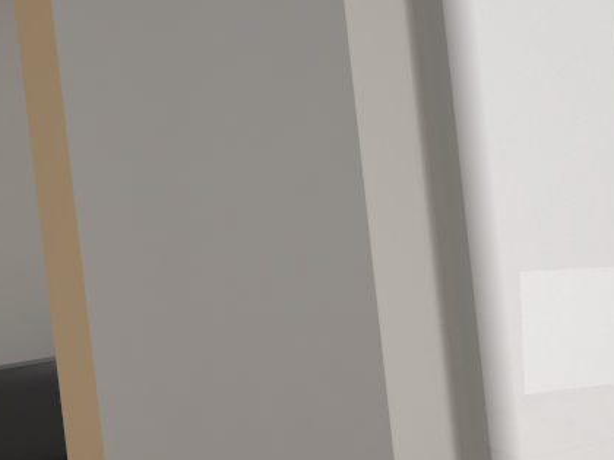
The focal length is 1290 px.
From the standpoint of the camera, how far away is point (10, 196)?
5.90 meters

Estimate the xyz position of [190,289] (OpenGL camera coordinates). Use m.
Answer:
(-0.19, -0.10, -2.05)

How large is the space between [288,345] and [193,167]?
335 millimetres

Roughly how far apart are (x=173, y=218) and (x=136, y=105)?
0.61ft

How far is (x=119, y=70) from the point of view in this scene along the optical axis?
1988mm

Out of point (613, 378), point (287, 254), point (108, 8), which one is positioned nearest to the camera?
point (613, 378)

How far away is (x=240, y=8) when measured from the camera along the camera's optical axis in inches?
81.6

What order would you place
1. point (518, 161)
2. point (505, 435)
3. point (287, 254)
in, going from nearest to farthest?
point (518, 161), point (505, 435), point (287, 254)

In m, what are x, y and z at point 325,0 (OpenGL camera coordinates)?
(0.03, 0.38, -2.14)

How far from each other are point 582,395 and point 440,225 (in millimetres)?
229

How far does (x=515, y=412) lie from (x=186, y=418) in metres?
0.97

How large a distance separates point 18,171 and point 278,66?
402 cm

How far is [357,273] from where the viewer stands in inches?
85.5

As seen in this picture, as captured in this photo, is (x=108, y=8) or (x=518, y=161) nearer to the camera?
(x=518, y=161)

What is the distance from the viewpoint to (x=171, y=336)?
203cm

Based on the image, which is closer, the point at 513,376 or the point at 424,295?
the point at 513,376

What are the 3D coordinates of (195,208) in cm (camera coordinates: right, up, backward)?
(-18, 4, -205)

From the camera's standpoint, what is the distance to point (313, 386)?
7.02 ft

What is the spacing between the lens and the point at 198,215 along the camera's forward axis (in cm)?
205

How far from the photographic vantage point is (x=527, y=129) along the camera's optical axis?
108 centimetres

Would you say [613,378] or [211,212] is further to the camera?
[211,212]

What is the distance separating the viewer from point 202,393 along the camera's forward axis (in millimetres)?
2057

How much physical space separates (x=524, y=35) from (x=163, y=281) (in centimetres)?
107
